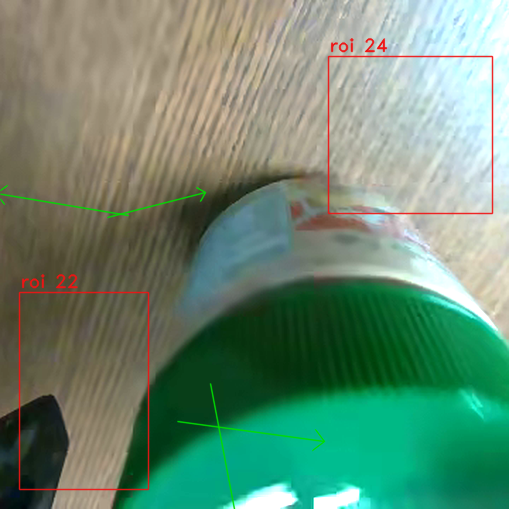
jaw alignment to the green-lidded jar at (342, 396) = Right by 4 millimetres and up by 38 millimetres
